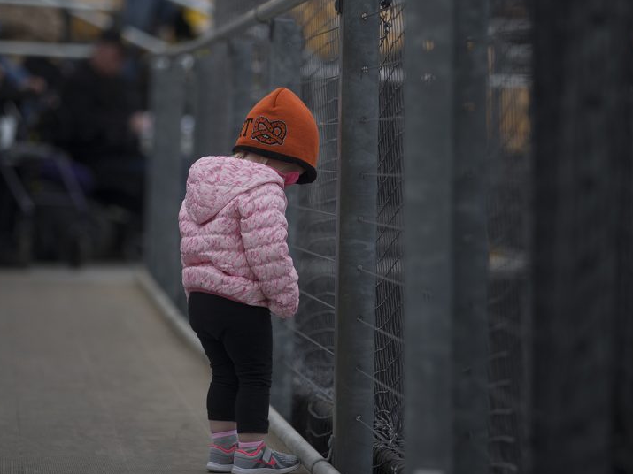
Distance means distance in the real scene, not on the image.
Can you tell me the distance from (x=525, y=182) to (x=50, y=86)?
1780 cm

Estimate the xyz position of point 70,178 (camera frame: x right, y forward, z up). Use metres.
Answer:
(-2.01, 21.12, 0.48)

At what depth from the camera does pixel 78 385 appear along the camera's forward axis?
11.2m

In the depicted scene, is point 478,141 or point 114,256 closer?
point 478,141

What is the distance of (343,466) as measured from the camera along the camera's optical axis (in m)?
7.67

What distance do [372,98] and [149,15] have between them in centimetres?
1961

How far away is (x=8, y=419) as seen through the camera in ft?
31.8

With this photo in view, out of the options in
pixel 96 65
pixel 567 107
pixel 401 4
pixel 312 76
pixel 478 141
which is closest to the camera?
pixel 567 107

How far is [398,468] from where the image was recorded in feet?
24.8

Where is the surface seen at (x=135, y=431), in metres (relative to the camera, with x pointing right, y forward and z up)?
(-0.66, 9.39, -0.71)

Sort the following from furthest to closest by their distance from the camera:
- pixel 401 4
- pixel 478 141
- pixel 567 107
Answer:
pixel 401 4 > pixel 478 141 > pixel 567 107

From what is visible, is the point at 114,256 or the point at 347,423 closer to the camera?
the point at 347,423

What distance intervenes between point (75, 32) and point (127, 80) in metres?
5.04

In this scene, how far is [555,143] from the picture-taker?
445cm

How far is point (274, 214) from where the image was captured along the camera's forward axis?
756cm

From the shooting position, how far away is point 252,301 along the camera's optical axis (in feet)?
25.5

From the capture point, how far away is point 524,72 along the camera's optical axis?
19.7 feet

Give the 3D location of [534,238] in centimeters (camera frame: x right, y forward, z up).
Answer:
(38, 454, 0)

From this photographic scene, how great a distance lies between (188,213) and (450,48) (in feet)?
9.20

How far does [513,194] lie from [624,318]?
1451 mm

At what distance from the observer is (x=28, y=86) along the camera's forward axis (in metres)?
20.4

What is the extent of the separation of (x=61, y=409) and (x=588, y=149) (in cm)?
601
